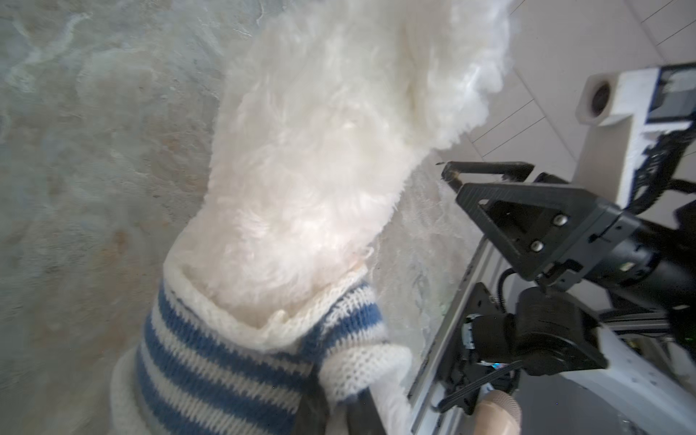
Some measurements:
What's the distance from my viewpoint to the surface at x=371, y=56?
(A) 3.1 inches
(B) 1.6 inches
A
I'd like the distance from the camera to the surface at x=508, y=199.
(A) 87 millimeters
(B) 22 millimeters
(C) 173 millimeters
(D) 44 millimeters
C
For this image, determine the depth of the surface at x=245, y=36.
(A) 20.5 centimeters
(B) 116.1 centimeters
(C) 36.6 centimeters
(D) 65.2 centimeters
C
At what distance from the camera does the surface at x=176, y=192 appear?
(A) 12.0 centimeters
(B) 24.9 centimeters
B
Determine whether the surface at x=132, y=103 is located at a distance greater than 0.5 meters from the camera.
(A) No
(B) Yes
A
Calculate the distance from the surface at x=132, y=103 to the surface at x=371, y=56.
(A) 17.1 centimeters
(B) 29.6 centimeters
B
